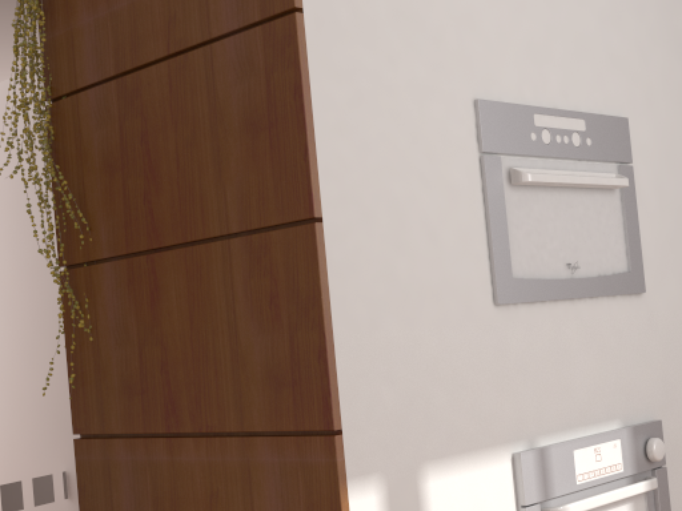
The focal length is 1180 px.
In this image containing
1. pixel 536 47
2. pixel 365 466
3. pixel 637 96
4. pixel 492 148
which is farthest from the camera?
pixel 637 96

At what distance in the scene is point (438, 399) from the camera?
7.89ft

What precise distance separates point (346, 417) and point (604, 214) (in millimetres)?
1014

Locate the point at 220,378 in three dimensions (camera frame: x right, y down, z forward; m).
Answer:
(-0.25, 0.25, 2.43)

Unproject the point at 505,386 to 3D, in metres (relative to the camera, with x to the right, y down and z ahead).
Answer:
(0.36, 0.29, 2.56)

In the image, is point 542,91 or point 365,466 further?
point 542,91

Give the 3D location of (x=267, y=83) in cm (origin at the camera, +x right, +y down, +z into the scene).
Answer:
(-14, -33, 231)

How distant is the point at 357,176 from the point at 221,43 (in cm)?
40

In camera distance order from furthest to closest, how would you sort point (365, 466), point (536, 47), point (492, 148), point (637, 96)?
point (637, 96) > point (536, 47) > point (492, 148) > point (365, 466)

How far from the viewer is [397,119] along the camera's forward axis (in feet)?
7.92

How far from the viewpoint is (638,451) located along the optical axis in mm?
2860

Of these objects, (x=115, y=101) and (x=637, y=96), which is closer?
(x=115, y=101)

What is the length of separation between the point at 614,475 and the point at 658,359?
0.39 meters

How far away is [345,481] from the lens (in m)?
2.20

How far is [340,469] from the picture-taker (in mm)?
2194

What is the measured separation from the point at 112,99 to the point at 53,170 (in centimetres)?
28

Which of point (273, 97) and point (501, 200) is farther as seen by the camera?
point (501, 200)

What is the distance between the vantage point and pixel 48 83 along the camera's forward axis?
287 centimetres

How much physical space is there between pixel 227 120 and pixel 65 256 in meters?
0.67

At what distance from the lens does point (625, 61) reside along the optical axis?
306 centimetres

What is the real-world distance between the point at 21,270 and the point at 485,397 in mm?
4343

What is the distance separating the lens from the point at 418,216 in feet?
7.96

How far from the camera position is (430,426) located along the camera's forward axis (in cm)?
238
